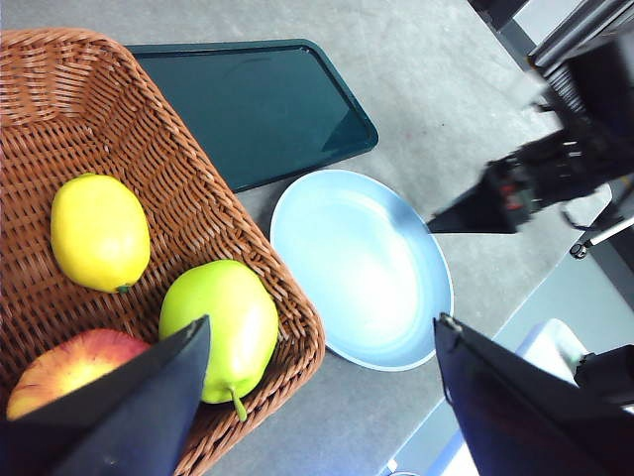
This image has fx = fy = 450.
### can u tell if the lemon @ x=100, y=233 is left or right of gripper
Left

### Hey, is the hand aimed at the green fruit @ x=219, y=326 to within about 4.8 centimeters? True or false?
False

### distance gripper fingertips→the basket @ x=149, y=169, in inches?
9.9 inches

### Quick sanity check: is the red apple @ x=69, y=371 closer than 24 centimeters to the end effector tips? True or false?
True

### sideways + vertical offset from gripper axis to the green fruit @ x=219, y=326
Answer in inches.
Left 2.3 inches, then down 2.5 inches

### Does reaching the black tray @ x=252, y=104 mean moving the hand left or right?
Left

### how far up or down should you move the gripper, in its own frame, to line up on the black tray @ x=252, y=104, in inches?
Up 1.5 inches

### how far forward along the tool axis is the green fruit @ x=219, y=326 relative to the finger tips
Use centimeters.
10.4 centimeters

